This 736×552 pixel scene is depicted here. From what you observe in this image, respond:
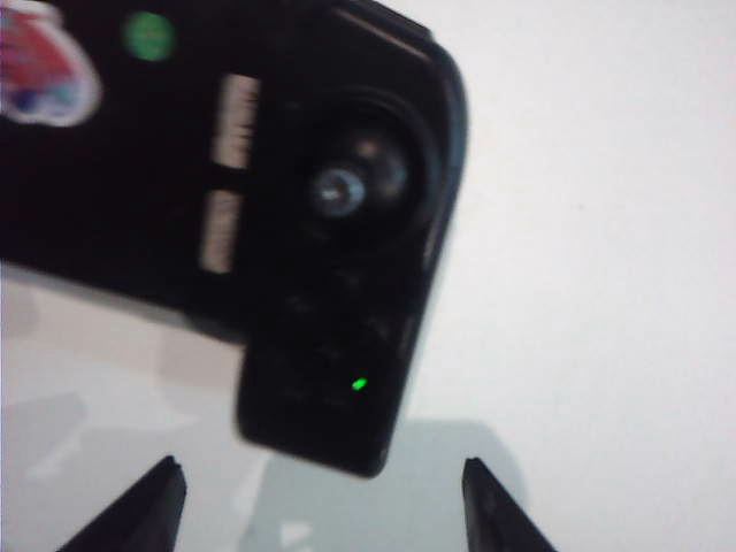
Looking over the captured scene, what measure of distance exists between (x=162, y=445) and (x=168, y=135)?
4.46 inches

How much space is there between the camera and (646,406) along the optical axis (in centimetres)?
15.3

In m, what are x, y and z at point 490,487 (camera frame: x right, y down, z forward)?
(0.018, 0.033, 0.083)

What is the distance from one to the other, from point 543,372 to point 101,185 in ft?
0.421

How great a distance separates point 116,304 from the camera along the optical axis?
0.169 m

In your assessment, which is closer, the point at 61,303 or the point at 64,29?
the point at 64,29

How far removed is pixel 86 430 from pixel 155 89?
12.9cm

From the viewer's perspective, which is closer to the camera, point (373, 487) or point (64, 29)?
point (64, 29)

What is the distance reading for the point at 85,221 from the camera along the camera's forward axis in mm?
128

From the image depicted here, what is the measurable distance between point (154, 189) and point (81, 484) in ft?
0.428

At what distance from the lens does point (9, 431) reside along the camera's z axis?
0.623 feet

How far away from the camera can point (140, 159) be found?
0.400 feet

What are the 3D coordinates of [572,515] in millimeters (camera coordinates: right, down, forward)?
(62, 76, 166)

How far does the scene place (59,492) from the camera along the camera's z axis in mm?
194

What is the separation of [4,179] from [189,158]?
0.154ft

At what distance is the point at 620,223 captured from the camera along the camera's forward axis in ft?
0.460

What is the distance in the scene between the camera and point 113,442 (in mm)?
185

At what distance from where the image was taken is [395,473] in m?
0.171

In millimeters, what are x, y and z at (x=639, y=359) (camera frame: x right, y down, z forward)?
(75, 24, 149)
